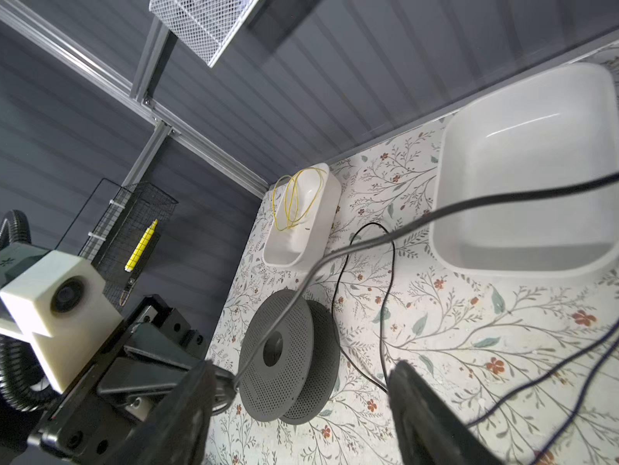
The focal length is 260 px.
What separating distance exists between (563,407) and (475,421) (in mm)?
77

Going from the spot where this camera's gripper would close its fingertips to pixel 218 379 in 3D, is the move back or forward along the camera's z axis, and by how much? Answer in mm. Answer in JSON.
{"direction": "forward", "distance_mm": 64}

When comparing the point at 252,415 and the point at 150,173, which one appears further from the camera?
the point at 150,173

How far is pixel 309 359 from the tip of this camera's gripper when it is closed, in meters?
0.318

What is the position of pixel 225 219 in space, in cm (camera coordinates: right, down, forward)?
(-29.2, -4.4, 89.4)

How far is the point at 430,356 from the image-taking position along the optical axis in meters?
0.338

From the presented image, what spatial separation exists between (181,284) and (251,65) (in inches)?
23.39

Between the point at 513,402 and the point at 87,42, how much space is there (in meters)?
1.027

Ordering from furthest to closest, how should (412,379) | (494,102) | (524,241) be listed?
(494,102), (524,241), (412,379)

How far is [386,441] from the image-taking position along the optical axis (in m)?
0.334

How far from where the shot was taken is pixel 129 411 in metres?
0.169

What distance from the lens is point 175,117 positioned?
0.779 meters

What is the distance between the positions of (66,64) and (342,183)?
76.0 centimetres

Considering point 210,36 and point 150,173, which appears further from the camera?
point 150,173

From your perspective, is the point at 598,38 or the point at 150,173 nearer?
the point at 598,38

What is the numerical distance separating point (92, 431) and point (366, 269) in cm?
39.2

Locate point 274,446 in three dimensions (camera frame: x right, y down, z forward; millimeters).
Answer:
(-60, 341, 450)

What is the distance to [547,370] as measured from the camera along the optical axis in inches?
10.27

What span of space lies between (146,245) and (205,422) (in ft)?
2.009

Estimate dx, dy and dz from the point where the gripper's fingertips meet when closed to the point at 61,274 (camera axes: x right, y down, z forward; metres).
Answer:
(-0.125, -0.028, 0.037)

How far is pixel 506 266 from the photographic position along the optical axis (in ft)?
1.034

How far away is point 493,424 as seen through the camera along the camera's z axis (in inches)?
10.70

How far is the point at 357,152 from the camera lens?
652mm

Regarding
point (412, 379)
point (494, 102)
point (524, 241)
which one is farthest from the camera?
point (494, 102)

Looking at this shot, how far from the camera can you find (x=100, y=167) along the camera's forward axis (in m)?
0.671

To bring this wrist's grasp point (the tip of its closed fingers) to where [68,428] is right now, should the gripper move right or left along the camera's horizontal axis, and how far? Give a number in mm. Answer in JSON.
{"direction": "left", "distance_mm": 132}

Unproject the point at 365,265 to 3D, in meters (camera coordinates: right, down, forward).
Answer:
(0.099, 0.055, 0.474)
